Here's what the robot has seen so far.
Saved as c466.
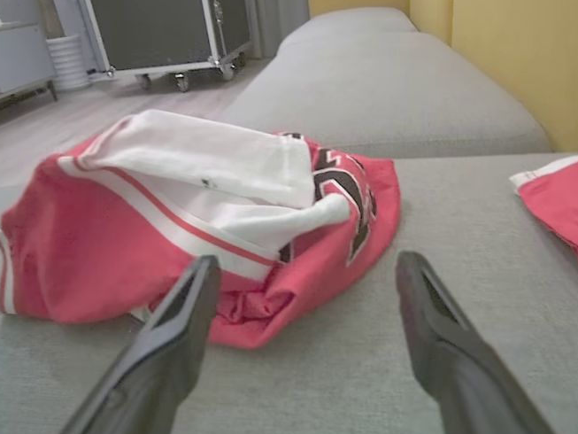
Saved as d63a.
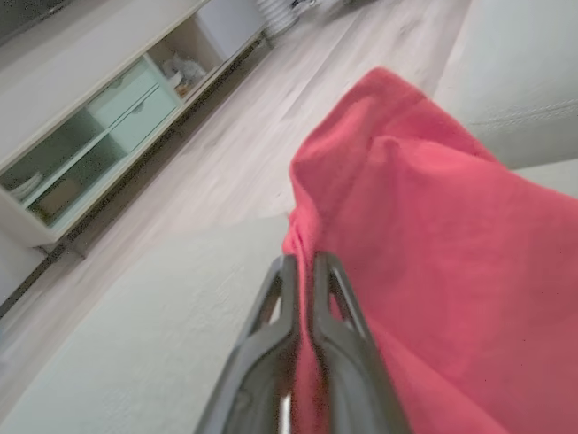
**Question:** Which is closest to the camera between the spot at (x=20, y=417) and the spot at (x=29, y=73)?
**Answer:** The spot at (x=20, y=417).

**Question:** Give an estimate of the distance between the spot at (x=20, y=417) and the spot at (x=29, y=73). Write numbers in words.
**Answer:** Two hundred eighteen centimetres.

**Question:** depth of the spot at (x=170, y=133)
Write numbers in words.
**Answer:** Two hundred seventy-eight centimetres.

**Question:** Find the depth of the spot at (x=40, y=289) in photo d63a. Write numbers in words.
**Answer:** Two hundred four centimetres.

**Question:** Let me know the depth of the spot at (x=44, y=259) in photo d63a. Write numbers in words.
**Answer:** Two hundred sixteen centimetres.

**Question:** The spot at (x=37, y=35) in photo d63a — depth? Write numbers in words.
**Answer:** Two hundred twenty-two centimetres.

